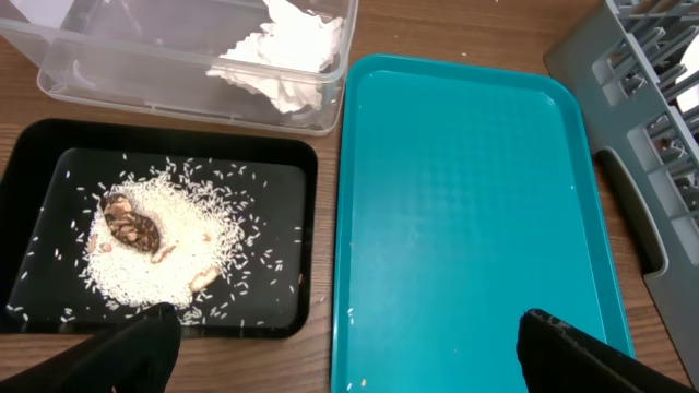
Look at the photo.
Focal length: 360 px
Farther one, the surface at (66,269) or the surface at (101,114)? The surface at (101,114).
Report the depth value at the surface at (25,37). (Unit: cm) Around 29.6 centimetres.
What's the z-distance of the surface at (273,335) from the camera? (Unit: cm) Around 32.1 centimetres.
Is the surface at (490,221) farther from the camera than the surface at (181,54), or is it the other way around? The surface at (490,221).
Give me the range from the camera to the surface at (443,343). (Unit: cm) Around 34.1 centimetres.
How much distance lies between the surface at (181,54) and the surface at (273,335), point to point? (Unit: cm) Around 25.9 centimetres.
